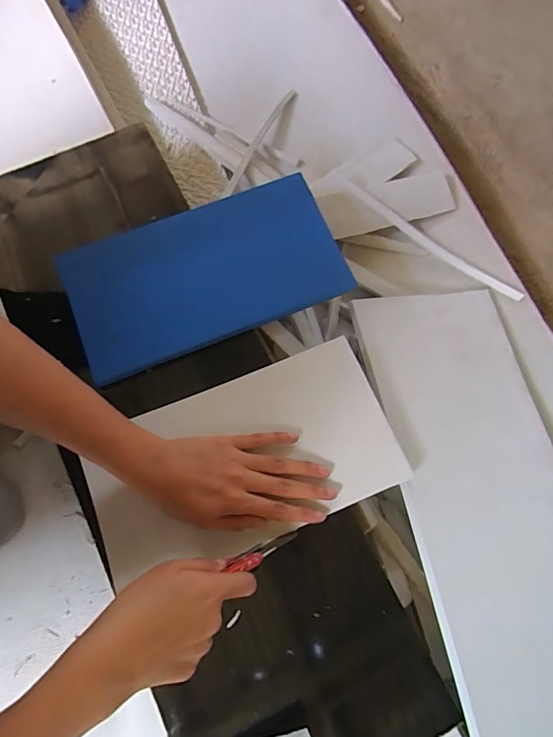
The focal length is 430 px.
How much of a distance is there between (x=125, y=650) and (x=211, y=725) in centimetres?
16.8

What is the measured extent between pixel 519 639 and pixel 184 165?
0.65 metres

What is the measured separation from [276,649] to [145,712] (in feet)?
0.43

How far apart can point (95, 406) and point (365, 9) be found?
0.88 m

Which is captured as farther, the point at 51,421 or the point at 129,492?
the point at 129,492

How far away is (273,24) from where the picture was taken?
68.4cm

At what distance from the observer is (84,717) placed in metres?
0.25

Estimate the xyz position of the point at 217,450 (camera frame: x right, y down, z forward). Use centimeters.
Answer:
(-5.5, 7.5, 39.8)

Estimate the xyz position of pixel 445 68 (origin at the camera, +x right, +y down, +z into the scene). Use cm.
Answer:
(29.6, -52.6, 76.1)

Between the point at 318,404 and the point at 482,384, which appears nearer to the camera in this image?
the point at 318,404

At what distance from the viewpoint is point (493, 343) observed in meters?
0.51

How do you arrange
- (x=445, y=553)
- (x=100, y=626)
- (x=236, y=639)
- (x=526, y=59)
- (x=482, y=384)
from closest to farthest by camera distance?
(x=100, y=626) < (x=236, y=639) < (x=445, y=553) < (x=482, y=384) < (x=526, y=59)

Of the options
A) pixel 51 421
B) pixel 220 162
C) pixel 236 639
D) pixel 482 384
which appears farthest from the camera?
pixel 220 162

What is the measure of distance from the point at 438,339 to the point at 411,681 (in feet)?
1.11

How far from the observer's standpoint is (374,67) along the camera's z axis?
0.65 m

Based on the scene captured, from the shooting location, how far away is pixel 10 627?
16.99 inches

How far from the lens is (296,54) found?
0.68 m

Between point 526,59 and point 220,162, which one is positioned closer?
point 220,162

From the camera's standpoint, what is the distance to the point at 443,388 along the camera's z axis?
1.593 feet

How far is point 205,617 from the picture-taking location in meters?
0.30

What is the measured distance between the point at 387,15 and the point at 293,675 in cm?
101.1

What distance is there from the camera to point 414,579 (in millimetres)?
431

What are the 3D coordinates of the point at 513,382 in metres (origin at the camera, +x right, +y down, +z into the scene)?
(0.272, 0.016, 0.497)
